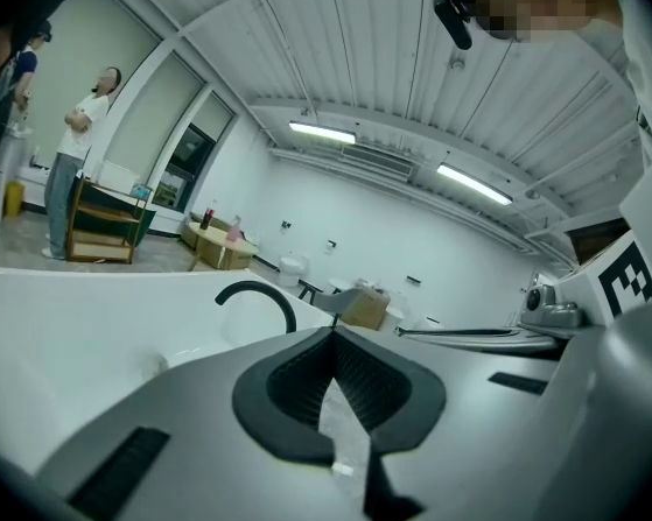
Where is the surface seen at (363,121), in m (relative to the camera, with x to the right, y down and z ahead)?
(0.483, -1.777, 1.843)

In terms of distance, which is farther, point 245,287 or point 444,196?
point 444,196

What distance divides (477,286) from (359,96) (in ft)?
12.446

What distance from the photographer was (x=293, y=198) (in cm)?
363.0

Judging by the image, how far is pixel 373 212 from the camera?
327.2 centimetres

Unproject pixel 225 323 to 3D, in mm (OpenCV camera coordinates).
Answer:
(-671, 434, 1074)

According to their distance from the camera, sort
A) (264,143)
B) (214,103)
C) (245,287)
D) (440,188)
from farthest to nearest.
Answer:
(264,143), (440,188), (214,103), (245,287)

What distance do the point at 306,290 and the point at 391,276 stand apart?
2.263 m

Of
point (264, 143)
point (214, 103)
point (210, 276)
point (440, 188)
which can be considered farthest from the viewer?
point (264, 143)

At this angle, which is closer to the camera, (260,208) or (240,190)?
(240,190)

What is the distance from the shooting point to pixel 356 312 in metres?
2.516

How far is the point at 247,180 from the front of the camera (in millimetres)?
3315

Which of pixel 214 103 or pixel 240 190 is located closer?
pixel 214 103

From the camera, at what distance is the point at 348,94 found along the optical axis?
1.664m

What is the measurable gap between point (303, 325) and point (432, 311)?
9.577 ft

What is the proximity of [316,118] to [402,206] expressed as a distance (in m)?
2.208

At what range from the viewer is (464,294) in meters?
2.869

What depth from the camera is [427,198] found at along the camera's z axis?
8.943 feet

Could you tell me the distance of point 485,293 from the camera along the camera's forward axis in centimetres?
276.5

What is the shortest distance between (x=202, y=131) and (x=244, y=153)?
94.0 cm

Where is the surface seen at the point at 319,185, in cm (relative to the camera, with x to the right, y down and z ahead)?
(-15.0, -157.9, 351.6)

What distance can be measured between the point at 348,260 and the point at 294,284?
3.644ft

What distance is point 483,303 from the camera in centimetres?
276.6
